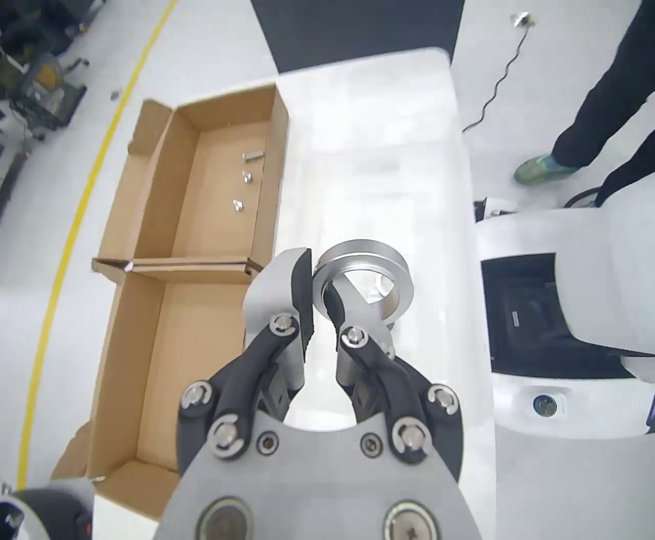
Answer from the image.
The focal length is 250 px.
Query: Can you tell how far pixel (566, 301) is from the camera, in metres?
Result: 0.309 m
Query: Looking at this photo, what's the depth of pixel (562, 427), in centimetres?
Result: 49.7 cm
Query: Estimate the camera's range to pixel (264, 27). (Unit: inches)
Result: 34.7 in
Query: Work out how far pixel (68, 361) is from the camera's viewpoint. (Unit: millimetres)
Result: 1300 mm
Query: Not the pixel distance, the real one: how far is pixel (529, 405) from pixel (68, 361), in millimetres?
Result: 2076 mm
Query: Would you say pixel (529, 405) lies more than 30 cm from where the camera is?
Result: Yep
